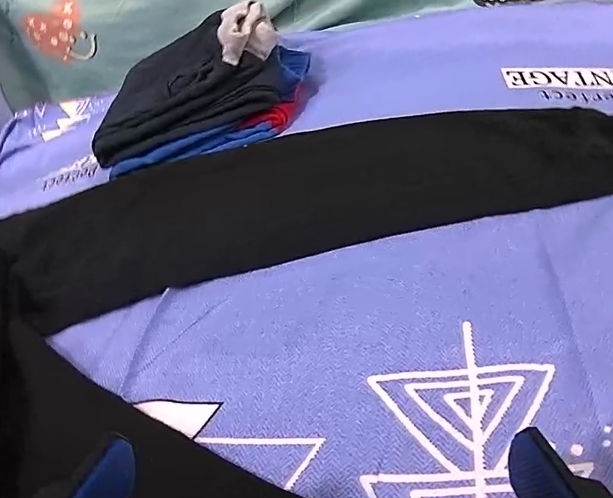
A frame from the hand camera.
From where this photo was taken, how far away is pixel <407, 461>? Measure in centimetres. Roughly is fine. 16 centimetres.
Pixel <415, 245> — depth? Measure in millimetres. 270 millimetres.
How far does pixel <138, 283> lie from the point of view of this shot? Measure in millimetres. 316 millimetres.
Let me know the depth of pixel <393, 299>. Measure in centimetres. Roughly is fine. 24 centimetres.
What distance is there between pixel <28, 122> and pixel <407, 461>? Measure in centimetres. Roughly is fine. 87 centimetres.
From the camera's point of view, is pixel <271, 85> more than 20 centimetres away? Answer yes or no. Yes.
